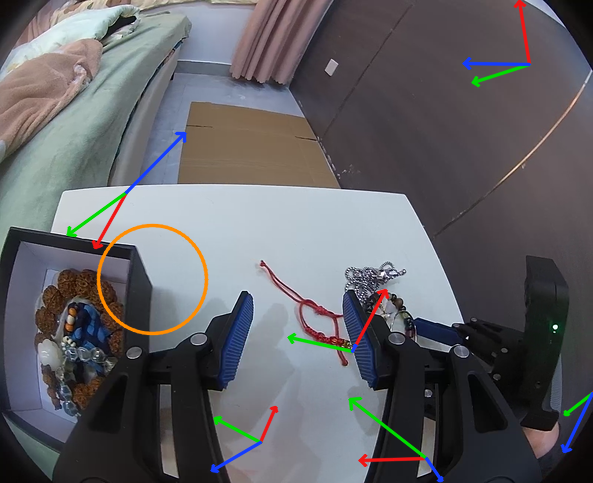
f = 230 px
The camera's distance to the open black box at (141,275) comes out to 10.3 cm.
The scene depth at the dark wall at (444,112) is 53.1 cm.
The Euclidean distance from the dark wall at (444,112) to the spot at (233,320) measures 79.7 cm.
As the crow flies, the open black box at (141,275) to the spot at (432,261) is 32.1 cm.
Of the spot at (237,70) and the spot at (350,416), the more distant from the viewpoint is the spot at (237,70).
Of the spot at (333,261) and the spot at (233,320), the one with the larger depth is the spot at (333,261).
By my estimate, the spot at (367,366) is 7.1 cm from the camera.
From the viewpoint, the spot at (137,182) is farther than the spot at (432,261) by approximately 22.7 cm.
